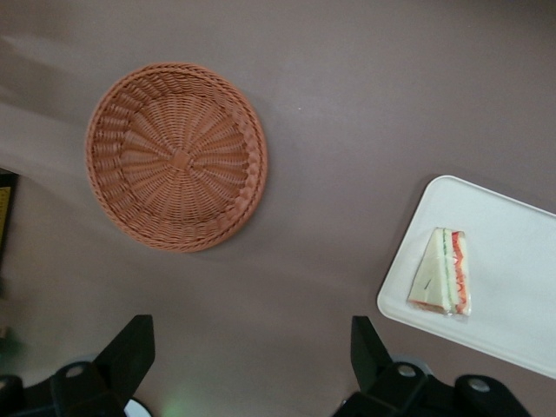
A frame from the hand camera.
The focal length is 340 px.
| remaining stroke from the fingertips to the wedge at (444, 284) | 319 millimeters |
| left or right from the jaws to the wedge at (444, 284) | Right |
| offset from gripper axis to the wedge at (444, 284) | Right: 257 millimeters; down: 108 millimeters |
